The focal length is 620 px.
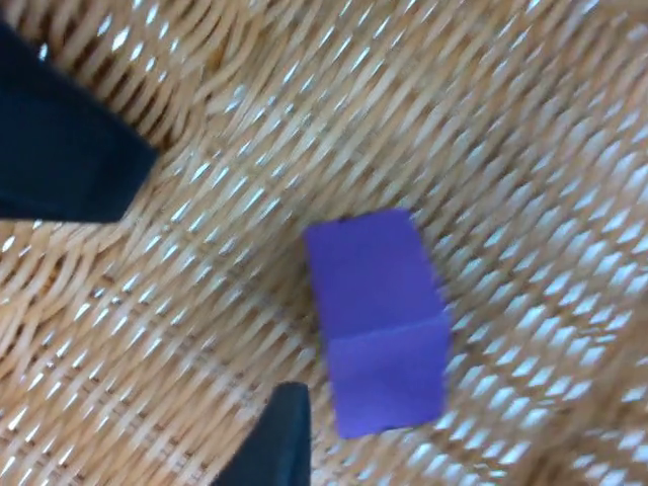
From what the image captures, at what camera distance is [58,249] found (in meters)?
0.158

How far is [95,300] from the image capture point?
0.159 metres

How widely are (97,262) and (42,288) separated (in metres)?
0.015

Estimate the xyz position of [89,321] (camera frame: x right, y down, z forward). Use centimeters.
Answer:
(-5.9, 1.6, 15.8)

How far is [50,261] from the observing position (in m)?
0.157

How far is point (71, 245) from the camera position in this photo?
0.158m

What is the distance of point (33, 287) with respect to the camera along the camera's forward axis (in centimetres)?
15.6

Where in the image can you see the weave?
(506,133)

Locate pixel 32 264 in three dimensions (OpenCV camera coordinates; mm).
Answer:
(-73, 1, 156)

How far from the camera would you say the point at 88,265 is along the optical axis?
160mm

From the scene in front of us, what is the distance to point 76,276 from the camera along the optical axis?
159 mm

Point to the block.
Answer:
[380, 319]

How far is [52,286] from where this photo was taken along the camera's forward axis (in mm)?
158
